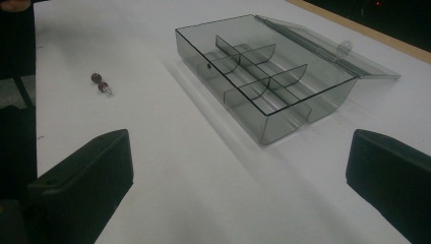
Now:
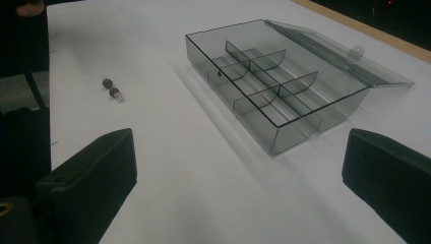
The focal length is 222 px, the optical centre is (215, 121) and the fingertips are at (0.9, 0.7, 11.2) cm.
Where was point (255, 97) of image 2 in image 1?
[245, 89]
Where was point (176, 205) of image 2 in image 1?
[165, 197]
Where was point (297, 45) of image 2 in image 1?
[286, 38]
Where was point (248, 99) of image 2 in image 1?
[238, 90]
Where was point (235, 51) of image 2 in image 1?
[226, 46]
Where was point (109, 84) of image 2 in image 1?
[98, 78]
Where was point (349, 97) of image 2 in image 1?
[336, 87]
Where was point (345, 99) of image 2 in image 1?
[332, 89]
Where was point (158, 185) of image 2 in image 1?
[146, 178]
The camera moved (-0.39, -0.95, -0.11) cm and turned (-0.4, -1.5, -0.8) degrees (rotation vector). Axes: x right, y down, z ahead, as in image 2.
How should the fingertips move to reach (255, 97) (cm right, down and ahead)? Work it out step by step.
Same point in image 1: (245, 89)
Lens distortion: small
Without the rotation = (245, 89) rotated by (0.4, 1.5, 0.8) degrees = (251, 88)
Parallax in y = 88 - 97 = -9 px, too small to triangulate
Estimated depth ≈ 26.7 cm
Right of the camera = (x - centre x) * depth / focal length = (255 - 215) * 26.7 / 222 = 4.8 cm
Down from the camera = (y - centre y) * depth / focal length = (97 - 121) * 26.7 / 222 = -2.9 cm
Offset = (right, down, depth) - fingertips = (4.8, -2.9, 26.7) - (0.9, 0.7, 11.2) = (3.9, -3.6, 15.5) cm
Is that point where the fingertips would close? no
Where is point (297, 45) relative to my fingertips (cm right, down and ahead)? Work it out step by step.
Same point in image 1: (286, 38)
Lens distortion: small
Without the rotation = (286, 38) rotated by (0.4, 1.5, 0.8) degrees = (294, 37)
Parallax in y = 37 - 45 = -8 px, too small to triangulate
Estimated depth ≈ 28.4 cm
Right of the camera ≈ 10.6 cm
Down from the camera ≈ -9.9 cm
Offset = (right, down, depth) - fingertips = (10.6, -9.9, 28.4) - (0.9, 0.7, 11.2) = (9.7, -10.6, 17.2) cm
Is that point where the fingertips would close? no
